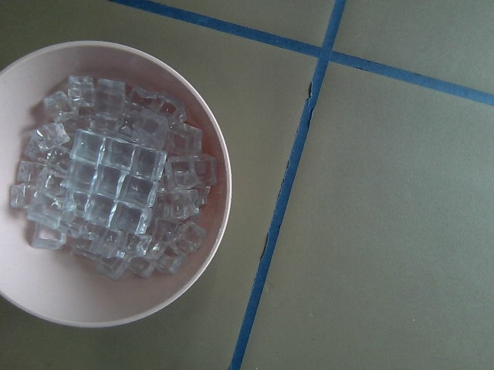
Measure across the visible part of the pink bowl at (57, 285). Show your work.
Physical span ≈ 20.0 cm
Edge pixels: (115, 44), (115, 324)
Apparent span = 324 − 44 = 280 px
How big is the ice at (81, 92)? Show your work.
Physical span ≈ 2.3 cm
Edge pixels: (81, 76), (81, 105)
Apparent span = 105 − 76 = 29 px
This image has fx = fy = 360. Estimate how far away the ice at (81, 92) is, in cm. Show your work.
Distance = focal length × physical span ÷ apparent span = 360 × 2.3 ÷ 29 = 28.6 cm
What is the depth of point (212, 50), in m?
0.338
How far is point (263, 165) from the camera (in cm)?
33.9
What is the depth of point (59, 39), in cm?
34.3
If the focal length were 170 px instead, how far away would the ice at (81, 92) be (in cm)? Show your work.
Distance = focal length × physical span ÷ apparent span = 170 × 2.3 ÷ 29 = 13.5 cm
